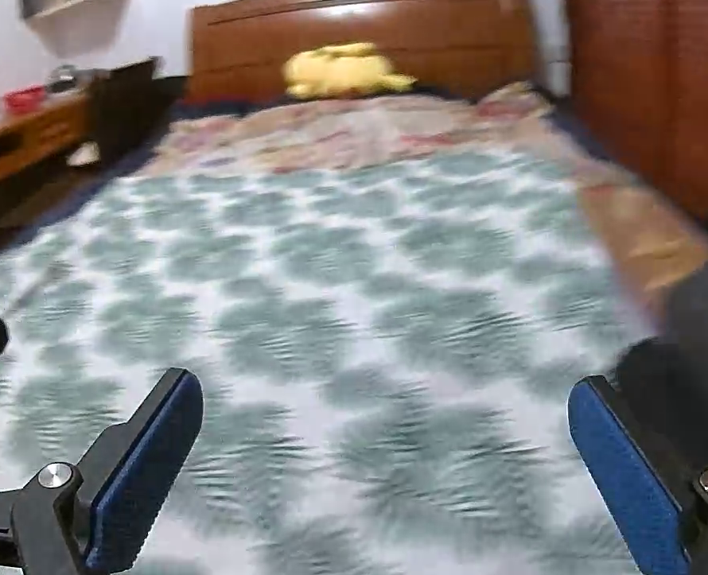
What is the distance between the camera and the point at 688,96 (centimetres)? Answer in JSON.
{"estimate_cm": 73.4}

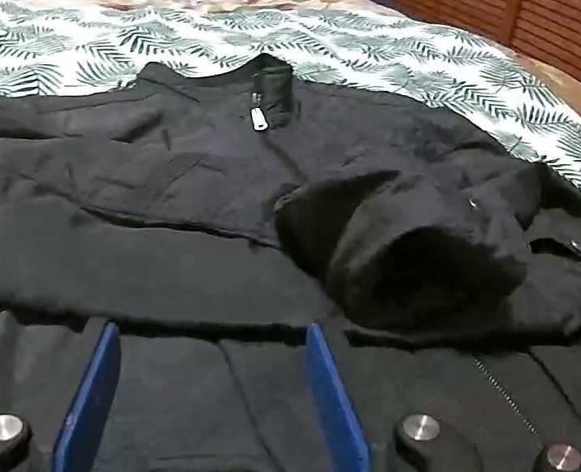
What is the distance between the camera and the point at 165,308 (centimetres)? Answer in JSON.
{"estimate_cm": 23.7}

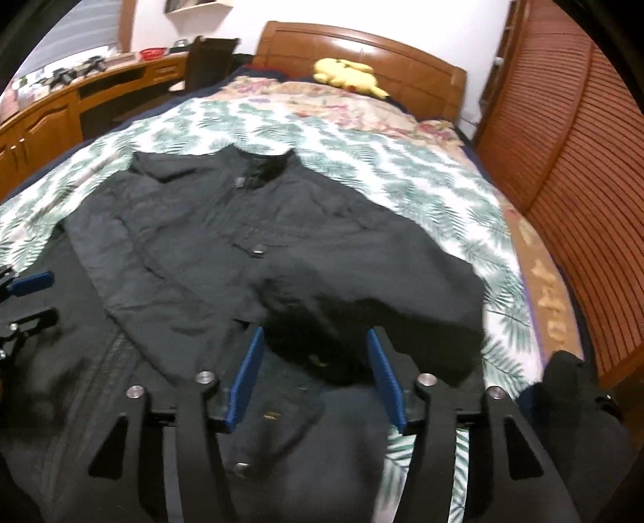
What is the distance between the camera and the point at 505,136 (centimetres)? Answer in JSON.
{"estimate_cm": 80.4}

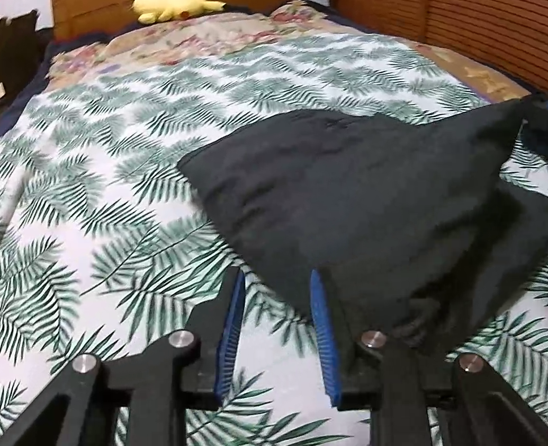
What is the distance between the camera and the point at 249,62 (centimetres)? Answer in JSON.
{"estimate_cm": 82.8}

